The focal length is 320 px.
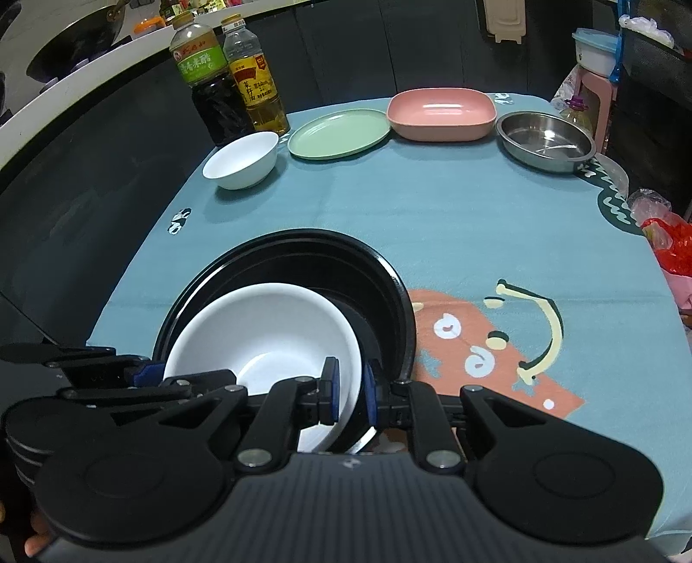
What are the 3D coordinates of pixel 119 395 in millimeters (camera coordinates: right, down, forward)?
(-97, 46, 105)

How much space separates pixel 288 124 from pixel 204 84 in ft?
0.51

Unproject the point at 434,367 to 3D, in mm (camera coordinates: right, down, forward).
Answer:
(54, 50, 191)

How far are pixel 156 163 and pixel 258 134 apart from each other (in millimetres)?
280

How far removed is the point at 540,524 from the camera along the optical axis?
0.109 ft

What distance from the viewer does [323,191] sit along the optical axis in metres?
0.33

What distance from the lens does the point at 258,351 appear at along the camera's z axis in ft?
0.60

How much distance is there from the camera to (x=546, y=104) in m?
0.38

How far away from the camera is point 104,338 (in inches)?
11.05

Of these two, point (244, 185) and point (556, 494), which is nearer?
point (556, 494)

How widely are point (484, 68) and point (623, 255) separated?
1459 mm

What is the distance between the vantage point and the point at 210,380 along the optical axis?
14.6 centimetres

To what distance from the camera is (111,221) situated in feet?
1.37

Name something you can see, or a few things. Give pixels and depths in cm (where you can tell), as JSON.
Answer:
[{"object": "blue tablecloth", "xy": [433, 225], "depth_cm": 26.7}, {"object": "small white bowl", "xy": [242, 160]}, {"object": "green plate", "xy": [340, 134], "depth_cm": 40.6}, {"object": "steel pan", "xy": [545, 141], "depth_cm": 31.1}, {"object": "pink dish", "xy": [441, 115], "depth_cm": 39.0}]

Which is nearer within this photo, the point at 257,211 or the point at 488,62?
the point at 257,211

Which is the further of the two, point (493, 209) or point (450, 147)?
point (450, 147)

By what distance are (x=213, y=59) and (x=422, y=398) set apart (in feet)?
1.68

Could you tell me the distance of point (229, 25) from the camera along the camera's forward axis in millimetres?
314
